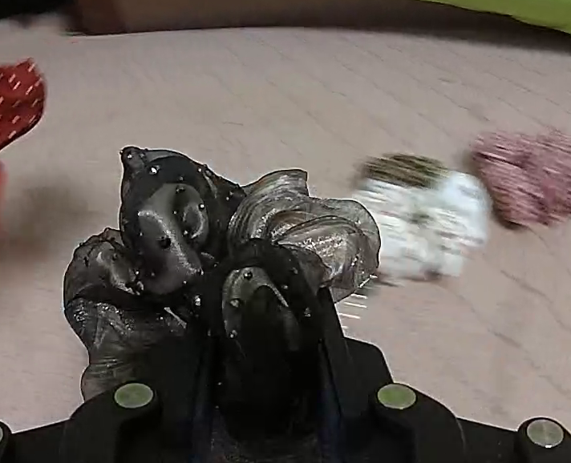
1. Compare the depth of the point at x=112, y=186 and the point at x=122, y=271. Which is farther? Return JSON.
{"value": "point at x=112, y=186"}
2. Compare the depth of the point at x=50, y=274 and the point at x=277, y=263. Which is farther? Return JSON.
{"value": "point at x=50, y=274"}
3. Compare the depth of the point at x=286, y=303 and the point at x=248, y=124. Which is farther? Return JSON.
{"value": "point at x=248, y=124"}
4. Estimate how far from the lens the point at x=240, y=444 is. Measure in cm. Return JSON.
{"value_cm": 11.0}
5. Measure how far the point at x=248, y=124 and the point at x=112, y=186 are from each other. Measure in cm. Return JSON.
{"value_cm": 12.1}
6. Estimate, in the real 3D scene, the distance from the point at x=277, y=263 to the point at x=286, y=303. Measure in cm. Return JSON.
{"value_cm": 1.0}
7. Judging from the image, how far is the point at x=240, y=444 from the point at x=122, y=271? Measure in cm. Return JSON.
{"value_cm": 5.2}
